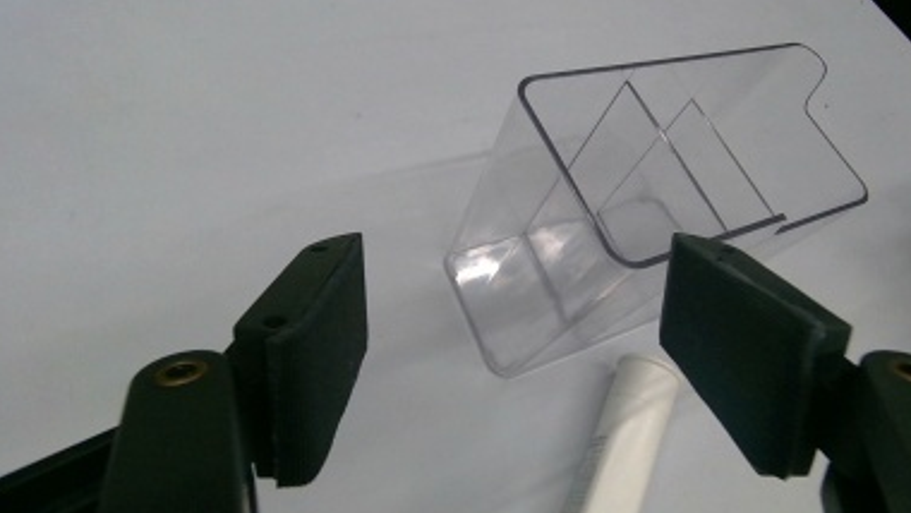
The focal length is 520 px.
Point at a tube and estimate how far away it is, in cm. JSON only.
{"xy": [622, 459], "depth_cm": 18.7}
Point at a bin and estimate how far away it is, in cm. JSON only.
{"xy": [646, 207], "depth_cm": 26.9}
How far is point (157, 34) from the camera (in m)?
0.237
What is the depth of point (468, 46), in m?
0.287
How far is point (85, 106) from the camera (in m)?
0.213
